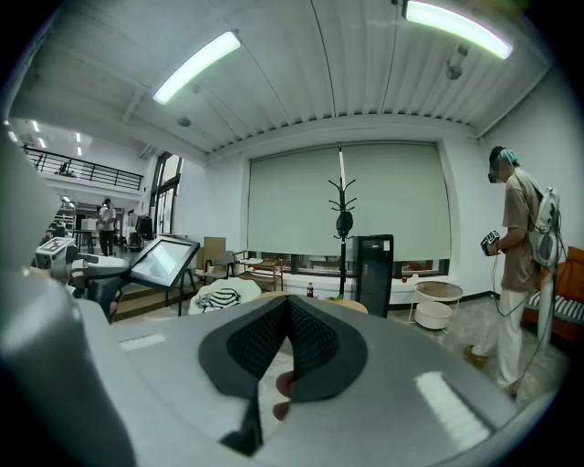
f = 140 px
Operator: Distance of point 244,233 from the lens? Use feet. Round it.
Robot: 8 feet
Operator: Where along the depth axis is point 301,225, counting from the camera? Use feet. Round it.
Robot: 7 feet
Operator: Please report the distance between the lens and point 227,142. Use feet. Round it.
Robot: 8 feet
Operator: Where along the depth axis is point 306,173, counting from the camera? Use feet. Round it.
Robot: 7 feet
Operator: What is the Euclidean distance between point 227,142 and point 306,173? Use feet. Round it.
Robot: 6 feet
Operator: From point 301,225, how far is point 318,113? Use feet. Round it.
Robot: 6 feet
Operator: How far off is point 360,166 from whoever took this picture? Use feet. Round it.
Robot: 6 feet
